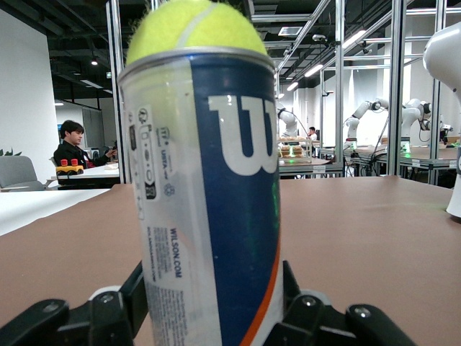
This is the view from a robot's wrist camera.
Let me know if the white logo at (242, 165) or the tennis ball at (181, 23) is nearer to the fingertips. The white logo
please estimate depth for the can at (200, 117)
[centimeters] 10 cm
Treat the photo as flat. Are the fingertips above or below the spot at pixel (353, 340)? Above
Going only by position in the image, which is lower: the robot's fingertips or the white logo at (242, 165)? The robot's fingertips
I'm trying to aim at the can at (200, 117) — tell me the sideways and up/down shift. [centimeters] Left by 0 cm / up by 9 cm
